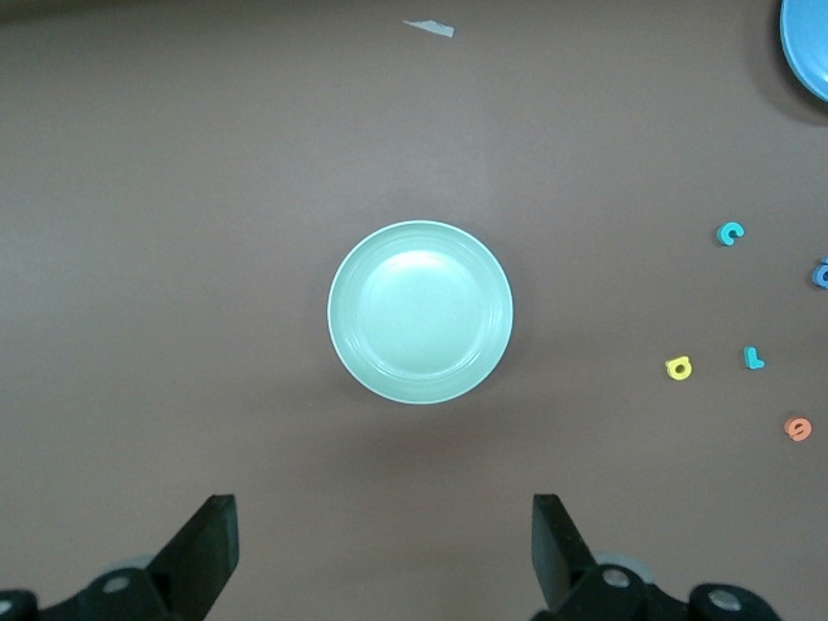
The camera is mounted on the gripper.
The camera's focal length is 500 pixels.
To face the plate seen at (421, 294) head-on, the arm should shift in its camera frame up.
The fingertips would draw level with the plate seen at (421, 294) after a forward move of 392 mm.
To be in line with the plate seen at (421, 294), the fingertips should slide 13 mm right.
